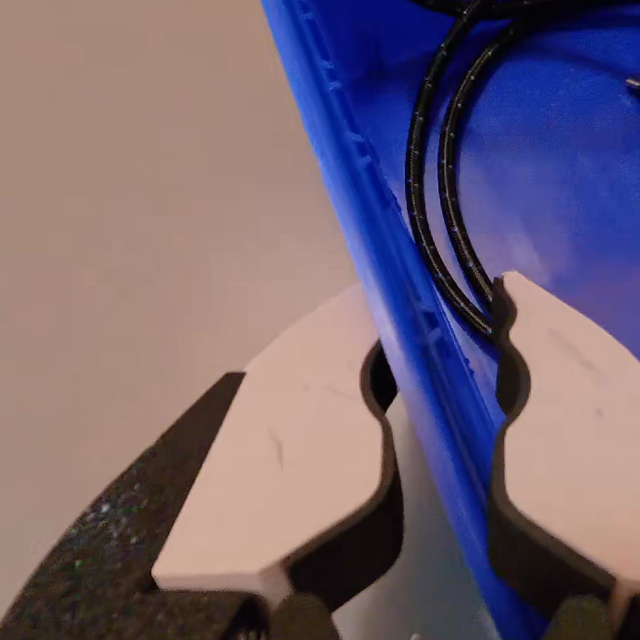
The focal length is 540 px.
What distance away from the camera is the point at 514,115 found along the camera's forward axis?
19.9 cm

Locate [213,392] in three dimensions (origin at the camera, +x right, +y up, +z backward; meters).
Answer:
(-0.016, -0.012, -0.096)

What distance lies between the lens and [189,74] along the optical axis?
24.8cm

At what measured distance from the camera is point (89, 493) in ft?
0.685

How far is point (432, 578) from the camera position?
170 millimetres

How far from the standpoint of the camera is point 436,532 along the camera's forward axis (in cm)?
17.3

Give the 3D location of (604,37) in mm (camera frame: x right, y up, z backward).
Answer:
(115, 114, -196)

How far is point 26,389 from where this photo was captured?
22.6cm

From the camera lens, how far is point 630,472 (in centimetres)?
6.6

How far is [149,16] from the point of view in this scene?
0.854 feet

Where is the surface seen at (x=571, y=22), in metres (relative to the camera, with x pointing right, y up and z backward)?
(0.103, 0.121, -0.202)

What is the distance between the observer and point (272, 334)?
20.8 cm
